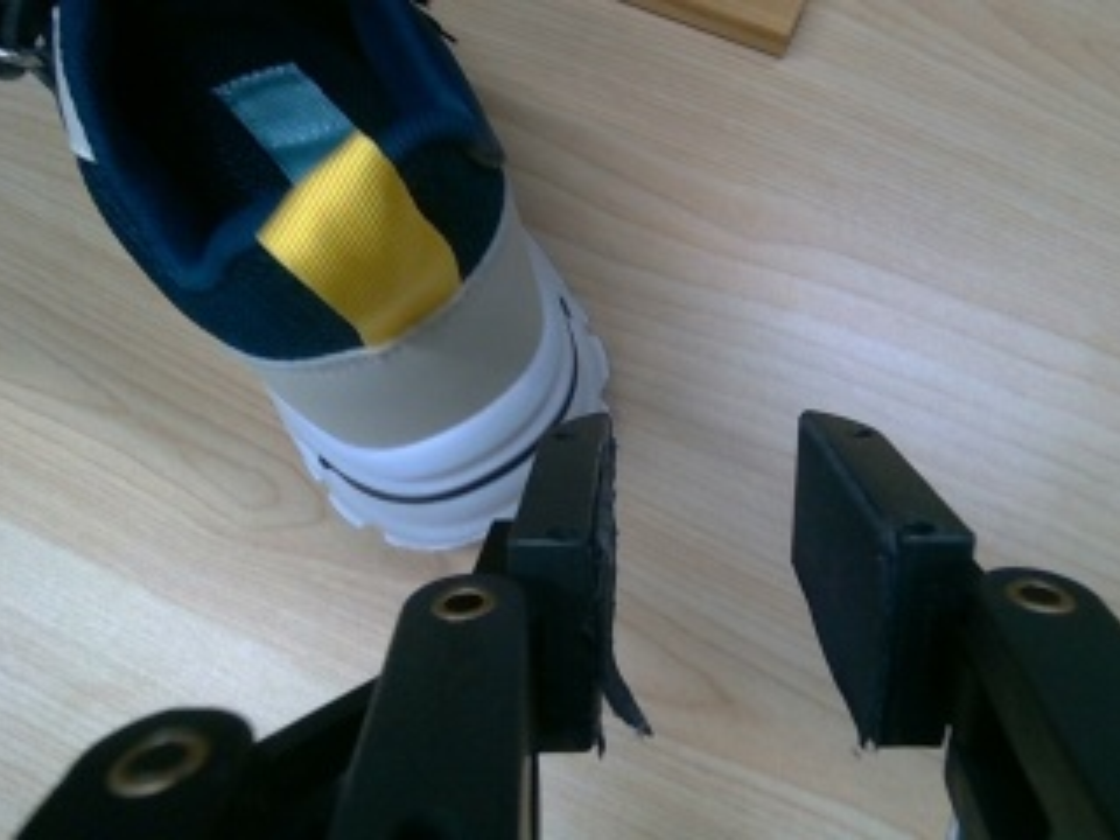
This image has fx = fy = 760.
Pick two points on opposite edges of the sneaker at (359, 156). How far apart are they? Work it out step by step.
Physical span ≈ 7.0 cm
Edge pixels: (178, 308), (460, 72)
Apparent span = √((460 - 178)² + (308 - 72)²) = 368 px
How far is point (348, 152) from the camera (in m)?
0.10
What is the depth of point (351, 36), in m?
0.18
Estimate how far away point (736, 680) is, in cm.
19.3
